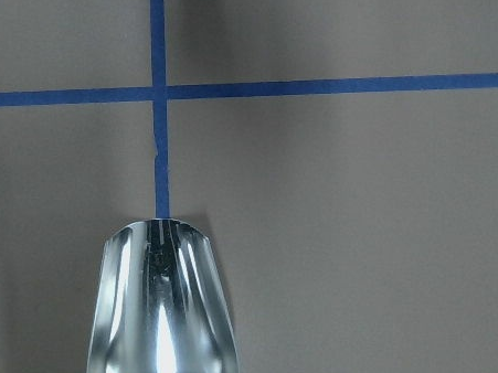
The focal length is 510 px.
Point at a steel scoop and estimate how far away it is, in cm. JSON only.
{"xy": [161, 347], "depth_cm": 33.6}
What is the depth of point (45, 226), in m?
0.367
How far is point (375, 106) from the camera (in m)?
0.360
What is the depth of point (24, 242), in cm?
36.8
